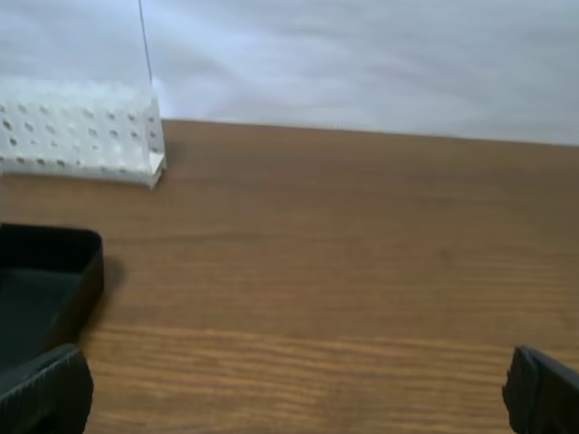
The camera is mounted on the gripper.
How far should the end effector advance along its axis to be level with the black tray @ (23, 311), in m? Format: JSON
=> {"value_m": 0.182}
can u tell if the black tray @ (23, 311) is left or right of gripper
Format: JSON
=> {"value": "left"}
